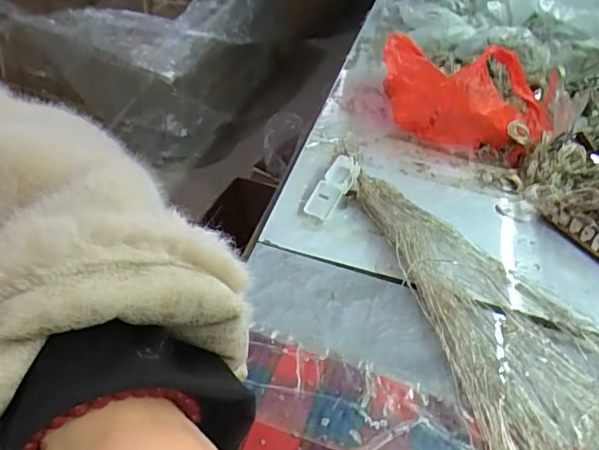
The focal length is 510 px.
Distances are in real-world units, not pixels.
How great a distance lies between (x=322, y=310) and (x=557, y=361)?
0.137 m

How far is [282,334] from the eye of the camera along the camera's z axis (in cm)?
28.4

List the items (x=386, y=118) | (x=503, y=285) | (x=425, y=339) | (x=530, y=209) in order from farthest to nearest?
(x=386, y=118)
(x=530, y=209)
(x=503, y=285)
(x=425, y=339)

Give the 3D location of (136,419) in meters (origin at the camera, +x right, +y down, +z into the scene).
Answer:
(-0.044, 0.053, 0.140)

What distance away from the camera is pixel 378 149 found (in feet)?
1.494

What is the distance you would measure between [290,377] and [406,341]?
2.88 inches

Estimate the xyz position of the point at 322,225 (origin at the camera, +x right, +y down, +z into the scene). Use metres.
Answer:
(0.016, 0.000, 0.359)

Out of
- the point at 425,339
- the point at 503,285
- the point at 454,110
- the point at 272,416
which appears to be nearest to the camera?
the point at 272,416

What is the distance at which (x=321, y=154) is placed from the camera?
0.438m

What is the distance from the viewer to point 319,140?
1.477 feet

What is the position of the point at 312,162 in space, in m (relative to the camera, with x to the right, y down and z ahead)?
(0.011, -0.052, 0.426)

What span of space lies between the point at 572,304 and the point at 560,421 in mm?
85

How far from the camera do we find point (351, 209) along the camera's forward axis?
37.4 cm

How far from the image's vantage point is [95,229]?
163mm

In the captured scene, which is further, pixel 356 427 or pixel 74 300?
pixel 356 427

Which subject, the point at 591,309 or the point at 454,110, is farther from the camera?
the point at 454,110

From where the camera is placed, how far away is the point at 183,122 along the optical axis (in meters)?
1.724

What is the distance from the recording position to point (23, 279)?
145 mm

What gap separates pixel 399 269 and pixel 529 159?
0.183 meters

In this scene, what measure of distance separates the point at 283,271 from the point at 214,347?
0.458 ft

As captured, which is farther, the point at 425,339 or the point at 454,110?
the point at 454,110

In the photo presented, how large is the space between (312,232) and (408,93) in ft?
0.602

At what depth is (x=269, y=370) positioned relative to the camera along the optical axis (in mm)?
264
